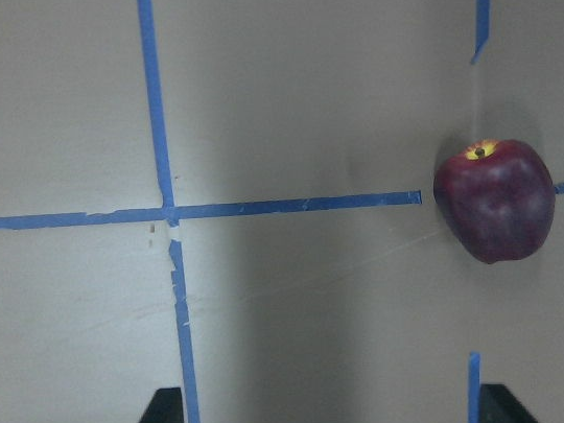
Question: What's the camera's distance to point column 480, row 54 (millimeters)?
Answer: 358 millimeters

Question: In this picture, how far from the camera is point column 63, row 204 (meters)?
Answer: 0.38 meters

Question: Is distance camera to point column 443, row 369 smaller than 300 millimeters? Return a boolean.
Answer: false

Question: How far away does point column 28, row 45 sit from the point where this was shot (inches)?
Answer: 14 inches

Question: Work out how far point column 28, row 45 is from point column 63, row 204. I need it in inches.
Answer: 5 inches

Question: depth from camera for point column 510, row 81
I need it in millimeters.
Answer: 363 millimeters

